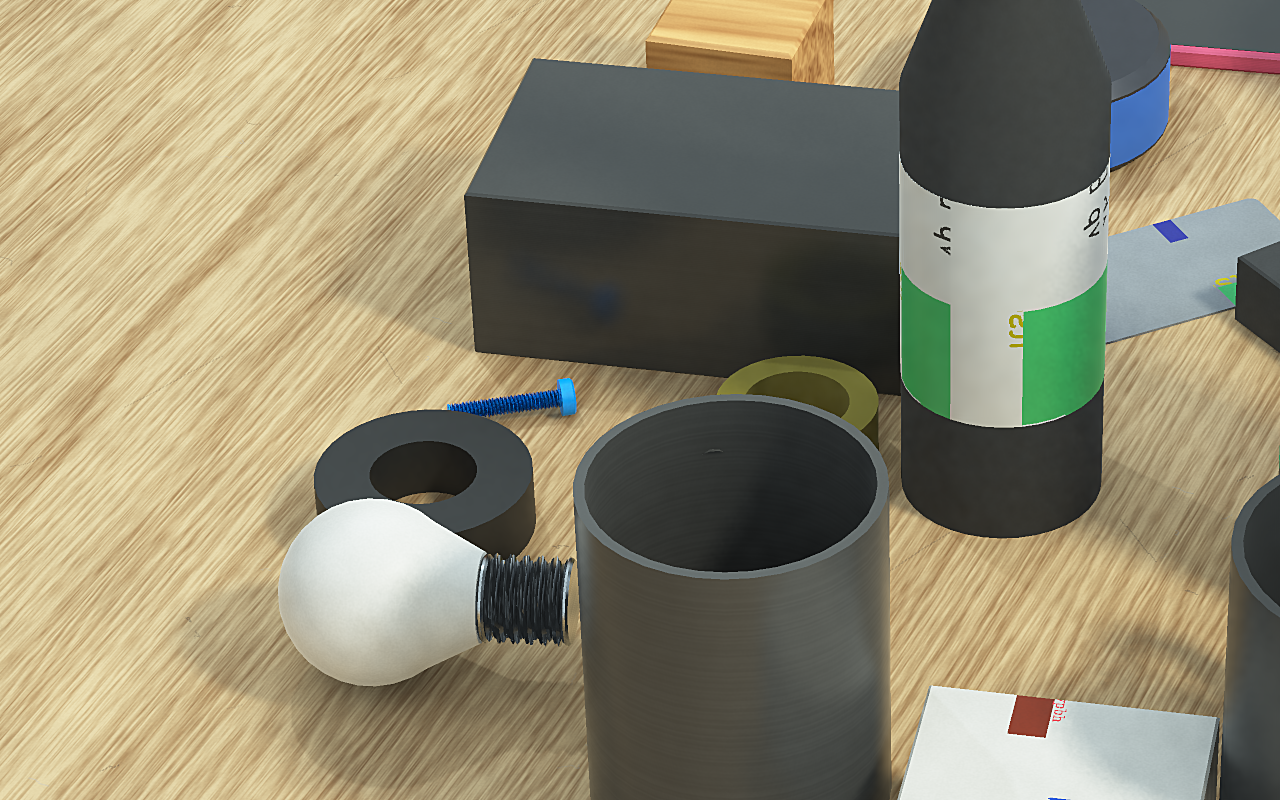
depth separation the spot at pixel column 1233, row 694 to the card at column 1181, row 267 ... 0.29 m
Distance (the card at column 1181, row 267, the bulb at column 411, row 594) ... 0.32 m
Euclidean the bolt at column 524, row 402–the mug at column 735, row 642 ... 0.24 m
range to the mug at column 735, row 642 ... 1.16 m
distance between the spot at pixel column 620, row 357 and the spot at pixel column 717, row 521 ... 0.18 m
